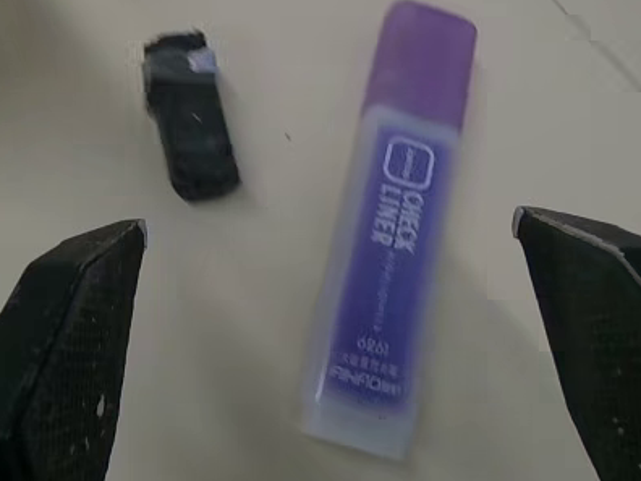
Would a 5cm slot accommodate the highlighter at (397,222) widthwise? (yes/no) yes
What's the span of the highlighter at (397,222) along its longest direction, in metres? close to 0.117m
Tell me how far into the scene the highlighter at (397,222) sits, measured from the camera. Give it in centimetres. It's roughly 15.4cm from the lens.
